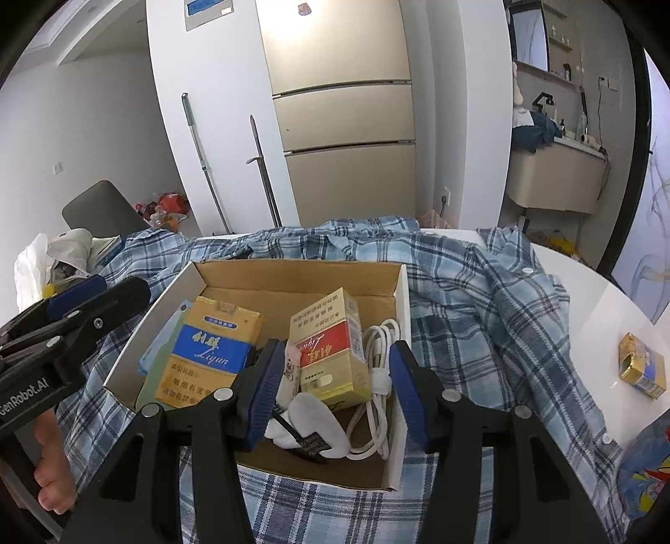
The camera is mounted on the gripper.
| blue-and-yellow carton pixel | [209, 347] |
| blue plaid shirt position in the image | [481, 300] |
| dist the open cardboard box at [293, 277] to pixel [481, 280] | 18 cm |
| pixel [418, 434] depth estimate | 7 cm |
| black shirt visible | no |
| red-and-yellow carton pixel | [331, 351] |
